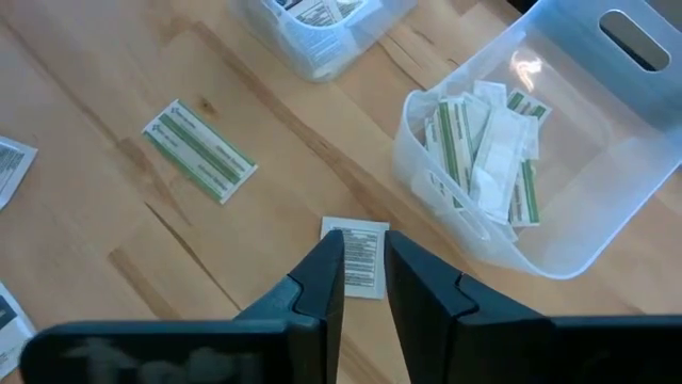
Q1. If the greenish strip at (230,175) and the white strip packet at (363,233) swapped places, on which side of the white strip packet at (363,233) would the greenish strip then be in the image, left or right?
[a] right
[b] left
A1. [a] right

Q2. Would a robot that believes the white strip packet at (363,233) is further left than the greenish strip in this view be mistaken?
[a] no
[b] yes
A2. [b] yes

Q3. If this image were a map with north pointing down, which of the white strip packet at (363,233) or the greenish strip would lie further north?
[a] the white strip packet
[b] the greenish strip
A3. [a] the white strip packet

Q4. Suppose the wrist-camera picture is spun 180 degrees. Of the greenish strip or the white strip packet at (363,233), which ends up closer to the image's top?
[a] the greenish strip
[b] the white strip packet
A4. [b] the white strip packet

